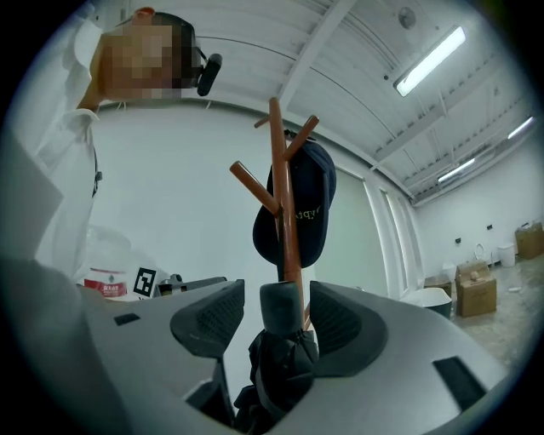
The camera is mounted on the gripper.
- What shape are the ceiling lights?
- Long and narrow
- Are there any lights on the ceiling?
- Yes, there are bright lights on the ceiling.
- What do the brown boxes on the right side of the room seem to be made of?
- Cardboard
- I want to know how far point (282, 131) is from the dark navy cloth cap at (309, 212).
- 20 centimeters
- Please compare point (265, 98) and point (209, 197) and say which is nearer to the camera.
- Point (209, 197)
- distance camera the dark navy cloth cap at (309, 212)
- 20 centimeters
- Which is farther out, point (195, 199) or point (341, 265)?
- Point (341, 265)
